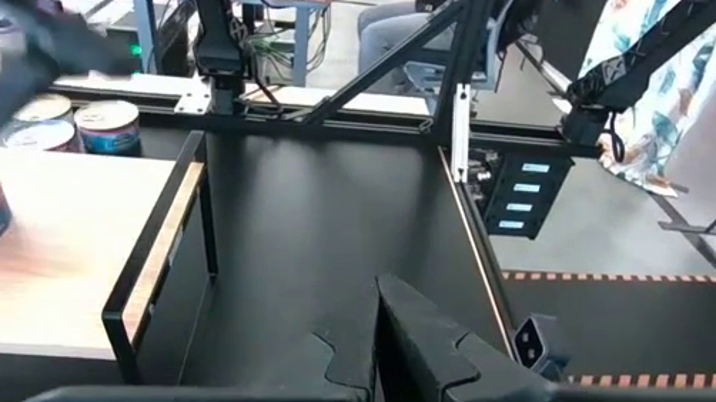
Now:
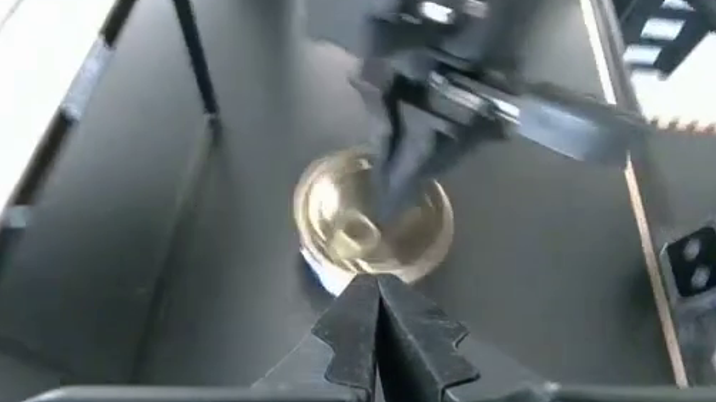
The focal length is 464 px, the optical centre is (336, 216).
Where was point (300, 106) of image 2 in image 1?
[273, 267]
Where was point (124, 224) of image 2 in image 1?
[155, 348]
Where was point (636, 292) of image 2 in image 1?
hidden
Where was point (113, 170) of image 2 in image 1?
hidden
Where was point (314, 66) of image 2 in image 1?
[281, 241]
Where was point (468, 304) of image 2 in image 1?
hidden
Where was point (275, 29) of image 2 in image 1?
[253, 218]
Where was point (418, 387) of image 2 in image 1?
on the gripper
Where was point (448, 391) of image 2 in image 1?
on the gripper
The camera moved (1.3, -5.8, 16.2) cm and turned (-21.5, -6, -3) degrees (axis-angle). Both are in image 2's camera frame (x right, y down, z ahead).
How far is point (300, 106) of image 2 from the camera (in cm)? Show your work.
In image 1: (273, 267)
Lens distortion: small
Corrected for the turn = (273, 267) rotated by (21.5, 6, 3) degrees = (323, 88)
Shift in x = 323 − 300 = 23 px
Pixels from centre = 323 − 336 = -13 px
Depth = (focal length × move right − pixels from centre × move ahead) ÷ shift = (464 × 1.3 − (-13) × 16.2) ÷ 23 = (603.2 − (-210.6)) ÷ 23 = 813.8 ÷ 23 = 35.4 cm
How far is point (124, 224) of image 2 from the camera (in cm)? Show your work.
In image 1: (155, 348)
Lens distortion: small
Corrected for the turn = (155, 348) rotated by (21.5, 6, 3) degrees = (212, 161)
Shift in x = 212 − 124 = 88 px
Pixels from centre = 212 − 336 = -124 px
Depth = (focal length × move right − pixels from centre × move ahead) ÷ shift = (464 × 1.3 − (-124) × 16.2) ÷ 88 = (603.2 − (-2008.8)) ÷ 88 = 2612 ÷ 88 = 29.7 cm
